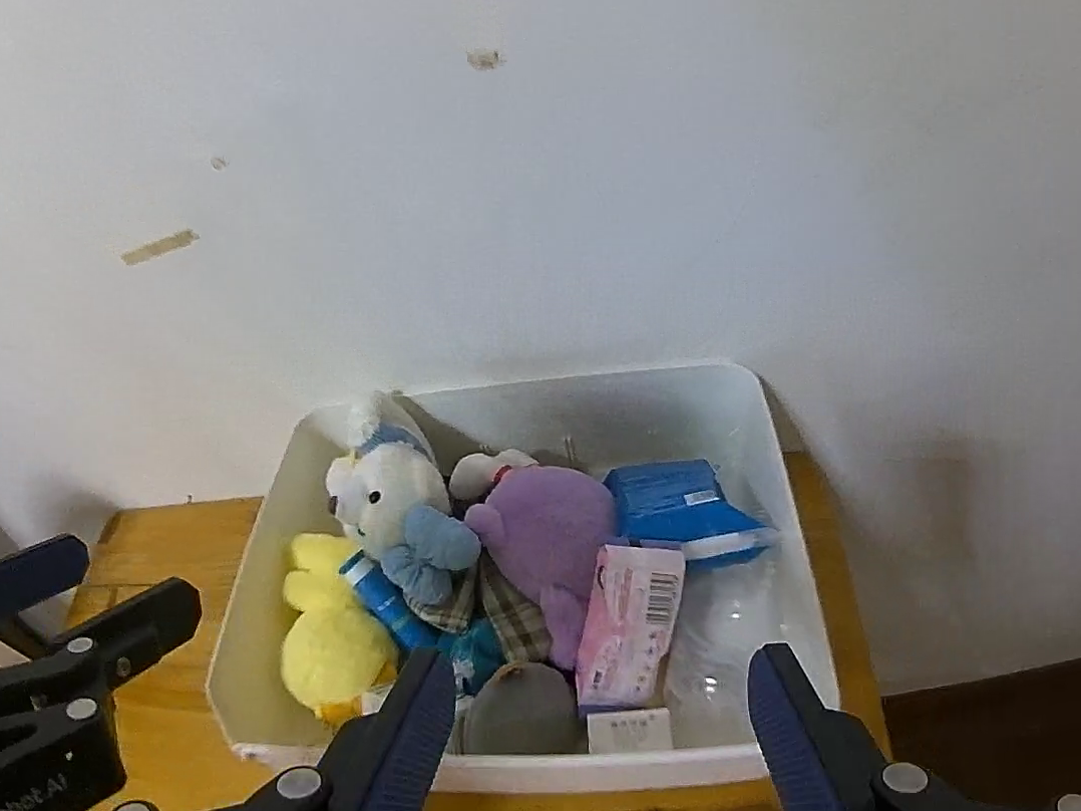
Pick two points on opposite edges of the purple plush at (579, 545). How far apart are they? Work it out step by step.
Physical span ≈ 6.4 cm
Endpoints: (514, 586), (615, 523)
Span in pixels = √((615 - 514)² + (586 - 523)²) = 119 px
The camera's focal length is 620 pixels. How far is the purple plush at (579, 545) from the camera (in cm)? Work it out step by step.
Distance = focal length × physical span / span in pixels = 620 × 6.4 / 119 = 33.3 cm
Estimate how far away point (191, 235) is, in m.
0.293
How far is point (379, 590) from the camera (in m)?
0.340
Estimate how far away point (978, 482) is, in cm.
46.1
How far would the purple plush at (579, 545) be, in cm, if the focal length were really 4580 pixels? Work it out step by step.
Distance = focal length × physical span / span in pixels = 4580 × 6.4 / 119 = 246.3 cm
